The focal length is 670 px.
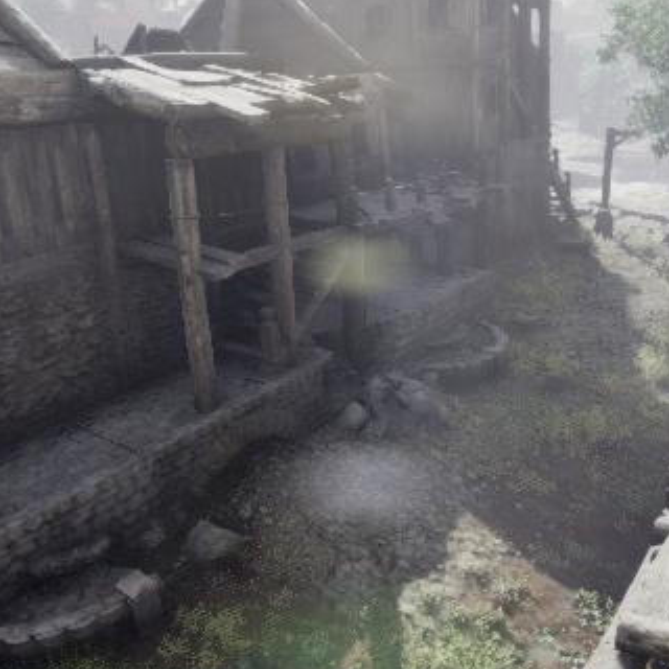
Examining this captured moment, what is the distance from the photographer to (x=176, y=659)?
9.02m

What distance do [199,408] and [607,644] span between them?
25.4 feet

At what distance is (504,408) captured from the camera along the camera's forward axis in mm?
15465

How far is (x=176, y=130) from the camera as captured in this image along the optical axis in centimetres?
1107

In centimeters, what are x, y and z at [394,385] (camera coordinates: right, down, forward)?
(139, 120, 1522)

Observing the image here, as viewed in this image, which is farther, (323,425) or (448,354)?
(448,354)

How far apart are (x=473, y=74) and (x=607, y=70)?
55.5m

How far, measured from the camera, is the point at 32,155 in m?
11.4

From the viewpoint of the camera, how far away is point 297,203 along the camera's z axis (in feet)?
55.4

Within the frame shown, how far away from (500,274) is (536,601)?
1427 cm

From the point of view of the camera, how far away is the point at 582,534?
12.1 metres

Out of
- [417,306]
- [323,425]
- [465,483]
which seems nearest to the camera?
[465,483]

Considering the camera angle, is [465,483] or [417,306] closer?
[465,483]

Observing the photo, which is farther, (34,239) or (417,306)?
(417,306)

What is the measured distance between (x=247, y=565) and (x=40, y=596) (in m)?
2.98

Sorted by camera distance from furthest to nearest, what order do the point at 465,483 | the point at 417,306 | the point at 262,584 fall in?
the point at 417,306 > the point at 465,483 > the point at 262,584

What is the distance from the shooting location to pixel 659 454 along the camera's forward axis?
14.5 meters

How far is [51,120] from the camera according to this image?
450 inches

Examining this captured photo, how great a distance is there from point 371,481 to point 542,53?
2098cm

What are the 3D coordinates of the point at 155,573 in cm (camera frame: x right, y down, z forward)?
(-257, 349, 969)

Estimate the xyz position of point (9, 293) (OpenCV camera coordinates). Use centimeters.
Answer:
(-536, -65, 1135)

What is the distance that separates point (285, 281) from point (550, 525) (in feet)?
22.7

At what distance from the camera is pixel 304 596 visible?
1017 centimetres
